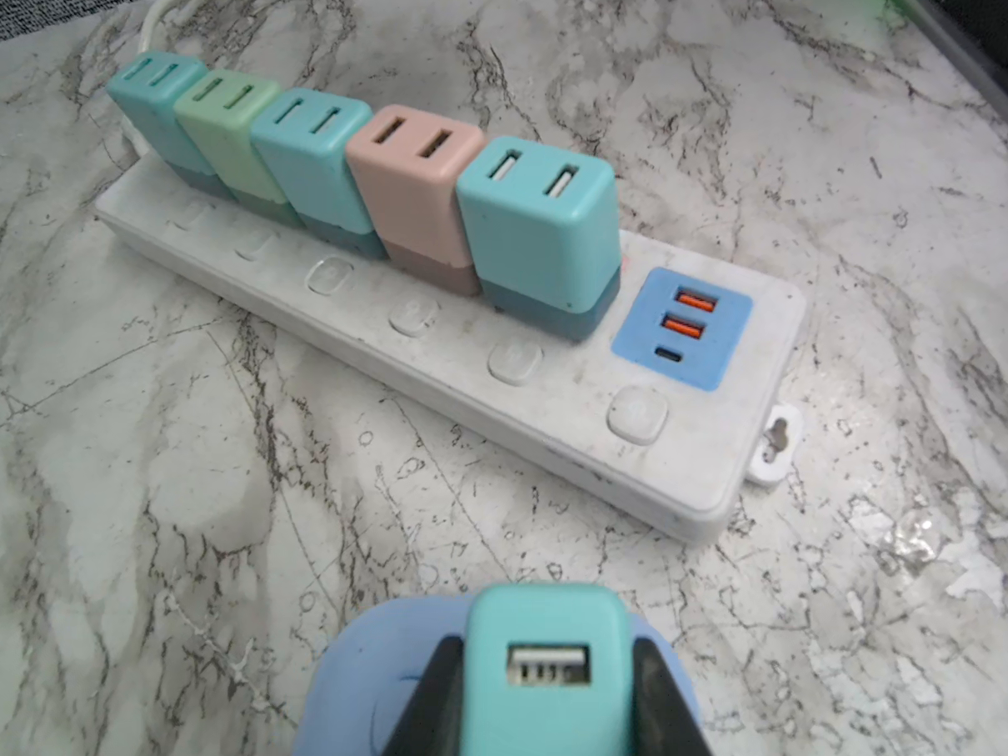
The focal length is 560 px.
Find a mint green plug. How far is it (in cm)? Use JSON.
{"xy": [215, 112], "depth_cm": 18.7}
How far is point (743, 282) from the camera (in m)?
0.172
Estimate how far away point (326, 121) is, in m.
0.177
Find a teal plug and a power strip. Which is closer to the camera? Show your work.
Teal plug: pixel (548, 678), depth ≈ 7.4 cm
Power strip: pixel (654, 441), depth ≈ 15.1 cm
Comparison: 7.4 < 15.1
Closer: teal plug
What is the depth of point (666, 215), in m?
0.229
